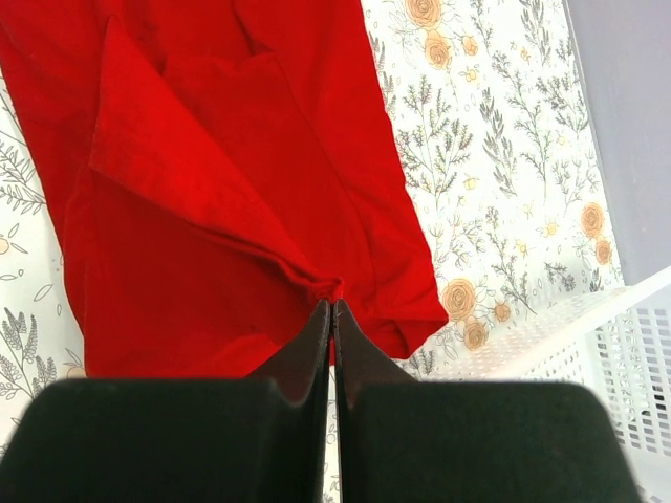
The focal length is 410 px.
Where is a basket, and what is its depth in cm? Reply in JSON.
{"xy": [604, 341], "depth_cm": 43.3}
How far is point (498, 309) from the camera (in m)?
0.398
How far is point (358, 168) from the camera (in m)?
0.322
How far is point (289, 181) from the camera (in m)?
0.301
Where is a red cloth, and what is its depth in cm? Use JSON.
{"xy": [253, 84], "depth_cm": 28.1}
